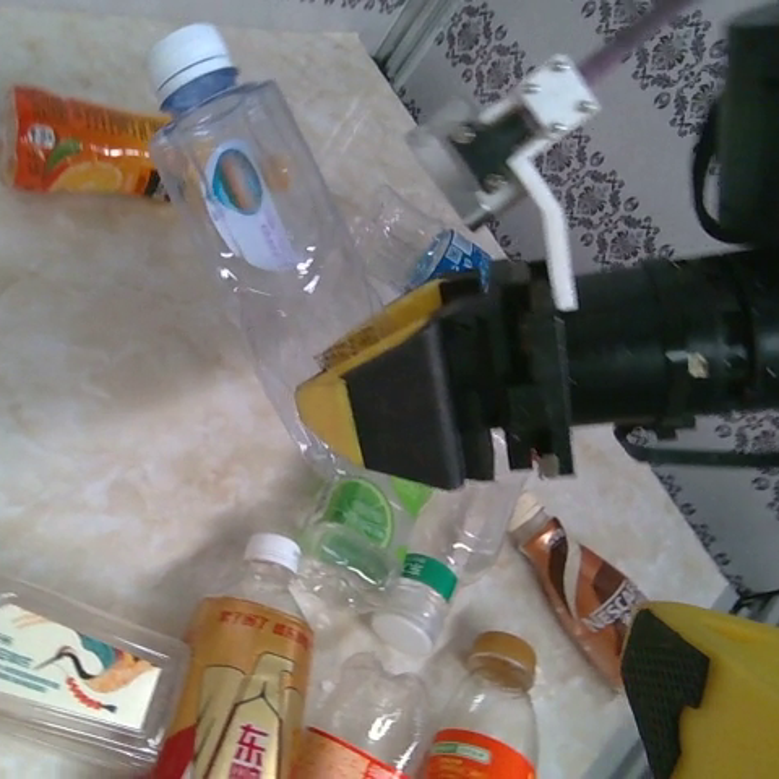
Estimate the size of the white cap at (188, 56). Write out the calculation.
Actual size ~ 3.0 cm
Edges: (149, 76), (222, 39)
Size in pixels = sqrt((222 - 149)**2 + (76 - 39)**2) = 82 px
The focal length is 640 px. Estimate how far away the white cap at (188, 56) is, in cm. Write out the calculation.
Depth = focal length * actual size / size in pixels = 640 * 3.0 / 82 = 23.4 cm
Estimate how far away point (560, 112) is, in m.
0.183
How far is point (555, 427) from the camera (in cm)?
20.1
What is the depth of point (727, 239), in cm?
19.8
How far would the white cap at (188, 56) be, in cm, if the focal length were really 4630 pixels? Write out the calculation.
Depth = focal length * actual size / size in pixels = 4630 * 3.0 / 82 = 169.4 cm
